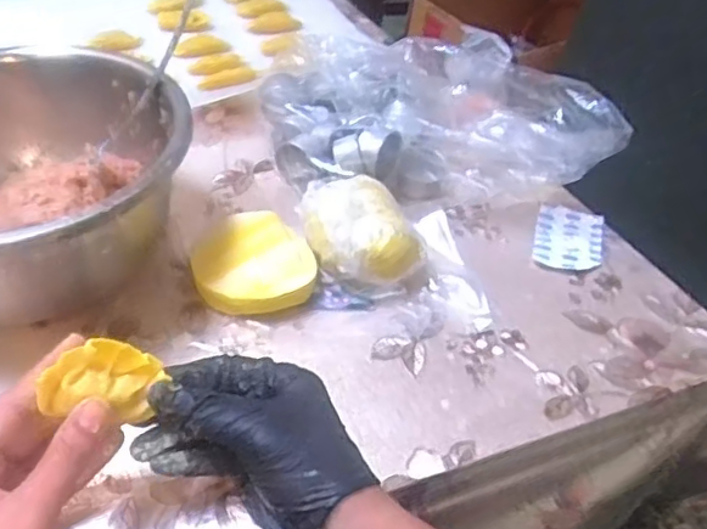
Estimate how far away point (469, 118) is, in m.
0.561
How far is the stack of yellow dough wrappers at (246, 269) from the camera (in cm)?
51.1
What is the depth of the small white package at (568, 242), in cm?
53.4
